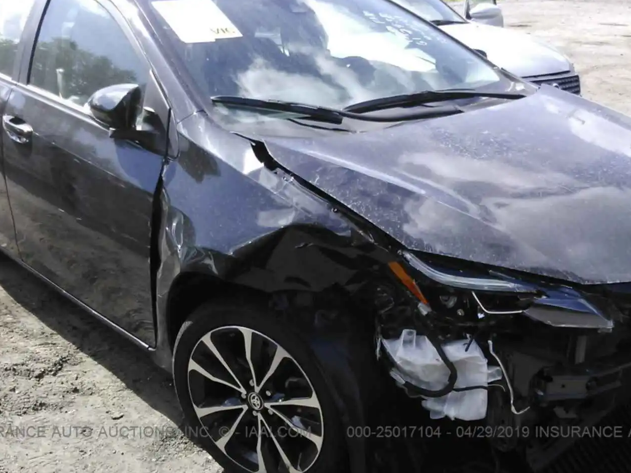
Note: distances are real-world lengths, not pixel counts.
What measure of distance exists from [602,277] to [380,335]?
0.69 metres

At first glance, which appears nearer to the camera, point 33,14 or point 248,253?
point 248,253

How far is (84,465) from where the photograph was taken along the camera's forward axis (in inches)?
124

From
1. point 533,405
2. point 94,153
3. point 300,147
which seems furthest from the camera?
point 94,153

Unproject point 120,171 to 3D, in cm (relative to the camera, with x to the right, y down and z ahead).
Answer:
(-76, -25, 312)

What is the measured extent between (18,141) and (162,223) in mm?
1189

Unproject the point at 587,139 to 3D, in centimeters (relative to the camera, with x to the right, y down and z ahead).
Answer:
(106, -38, 308)

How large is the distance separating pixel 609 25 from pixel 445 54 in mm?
16231

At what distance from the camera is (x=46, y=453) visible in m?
3.23

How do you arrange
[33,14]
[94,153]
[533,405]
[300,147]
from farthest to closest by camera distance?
1. [33,14]
2. [94,153]
3. [300,147]
4. [533,405]

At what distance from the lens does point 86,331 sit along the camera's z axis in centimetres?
419

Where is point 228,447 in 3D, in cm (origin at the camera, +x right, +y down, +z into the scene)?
(-32, 78, 296)

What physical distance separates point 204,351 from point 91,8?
5.46ft

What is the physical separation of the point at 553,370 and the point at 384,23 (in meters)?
2.23

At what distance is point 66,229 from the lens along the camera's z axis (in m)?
3.51

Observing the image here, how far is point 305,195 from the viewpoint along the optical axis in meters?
2.55

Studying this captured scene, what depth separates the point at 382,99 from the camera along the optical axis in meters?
3.27

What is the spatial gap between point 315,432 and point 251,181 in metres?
0.86

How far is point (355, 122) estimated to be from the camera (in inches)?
119

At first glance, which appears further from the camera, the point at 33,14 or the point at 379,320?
the point at 33,14

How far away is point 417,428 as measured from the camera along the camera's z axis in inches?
101

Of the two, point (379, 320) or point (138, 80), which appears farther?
point (138, 80)

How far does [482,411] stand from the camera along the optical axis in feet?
7.78
